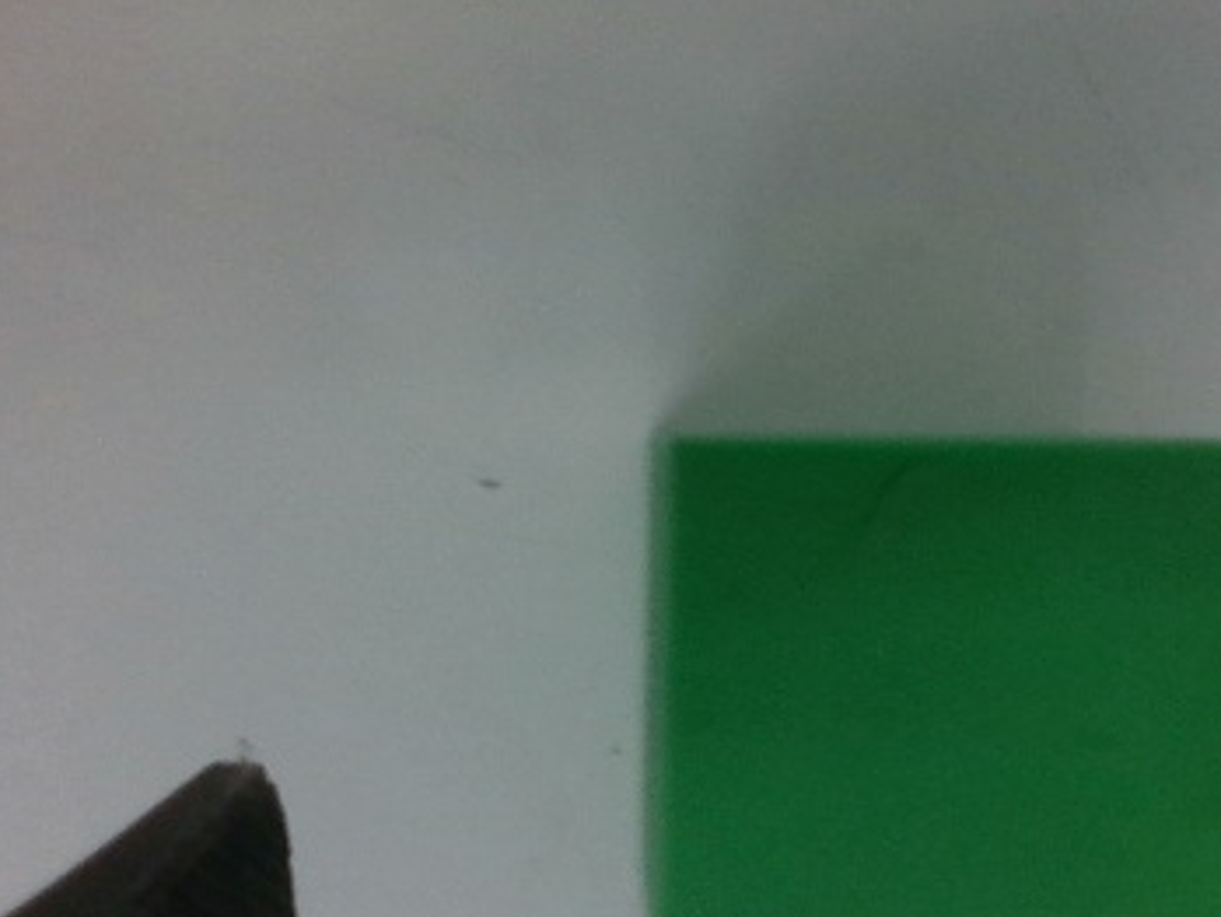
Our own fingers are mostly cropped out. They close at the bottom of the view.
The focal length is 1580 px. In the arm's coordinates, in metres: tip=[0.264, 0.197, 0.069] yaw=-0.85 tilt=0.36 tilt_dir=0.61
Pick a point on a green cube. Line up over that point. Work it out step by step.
Green cube: pixel (956, 642)
Where the gripper would land: (741, 814)
Gap right in the picture ≈ 0.020 m
Gap up in the picture ≈ 0.016 m
Picture right, in the arm's axes = (cos(yaw), sin(yaw)) = (cos(-0.85), sin(-0.85)) = (0.660, -0.751)
Picture up, in the arm's axes = (-sin(yaw), cos(yaw)) = (0.751, 0.660)
Move = gap right × picture right + gap up × picture up = 0.020 × (0.660, -0.751) + 0.016 × (0.751, 0.660) = (0.025, -0.004) m
Target = tip + move = (0.264, 0.197) + (0.025, -0.004) = (0.289, 0.193) m
Distance to move = √(0.025² + (-0.004)²) = 0.025 m
Lined up already (within 0.02 m)? 0.025 ≥ 0.02, so no
